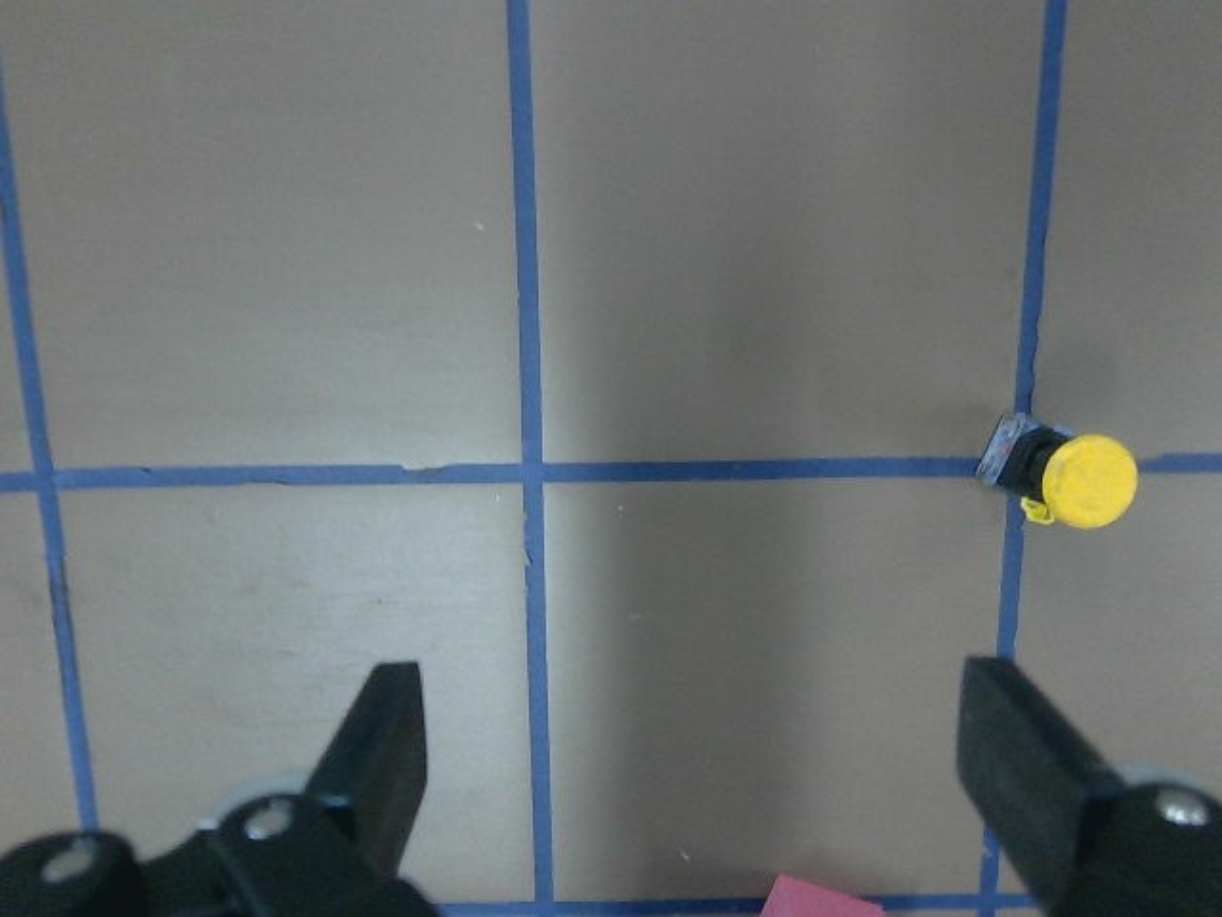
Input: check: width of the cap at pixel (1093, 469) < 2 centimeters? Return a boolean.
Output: False
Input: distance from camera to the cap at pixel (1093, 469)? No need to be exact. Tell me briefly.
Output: Somewhere near 36 centimeters.
